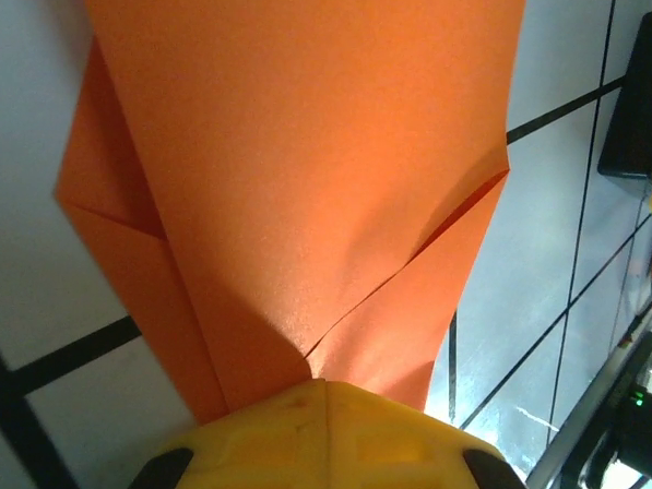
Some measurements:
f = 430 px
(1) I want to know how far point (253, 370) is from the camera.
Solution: 7.8 centimetres
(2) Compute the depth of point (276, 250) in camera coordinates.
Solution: 7.5 centimetres
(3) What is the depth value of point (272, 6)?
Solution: 6.3 centimetres
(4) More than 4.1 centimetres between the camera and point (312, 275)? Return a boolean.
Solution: true
